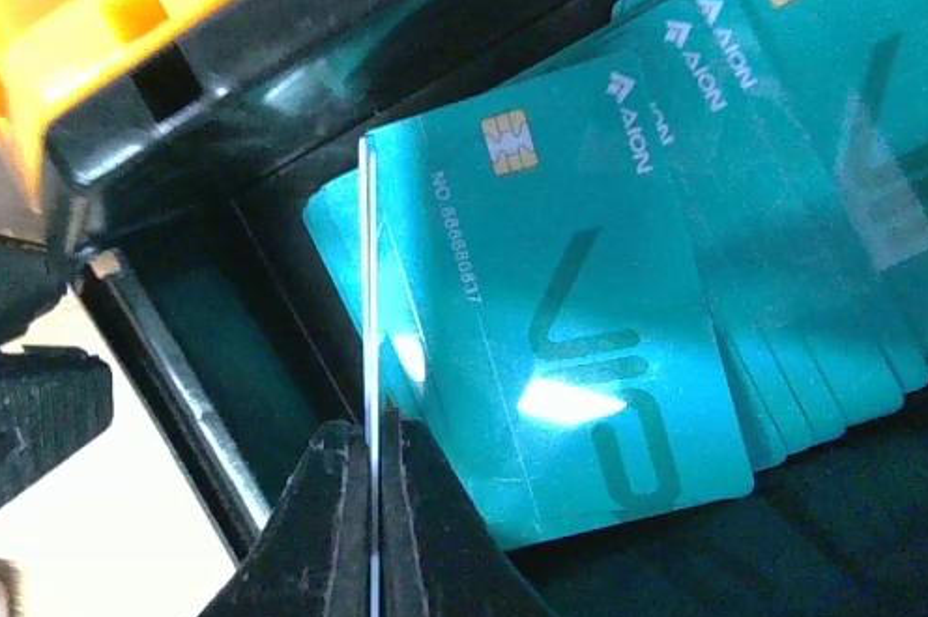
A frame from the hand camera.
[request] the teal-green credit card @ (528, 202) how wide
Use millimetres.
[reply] around 53mm
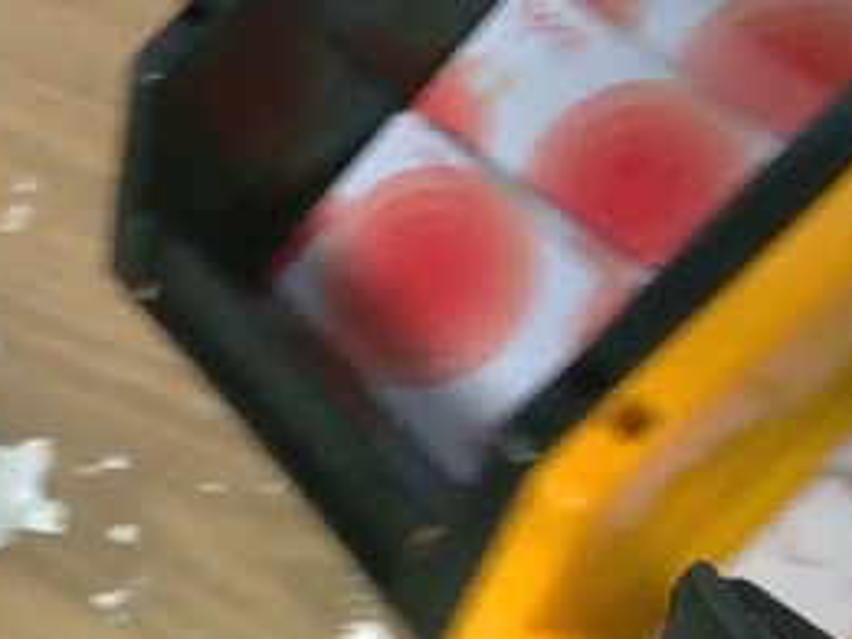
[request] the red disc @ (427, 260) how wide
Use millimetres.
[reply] around 50mm
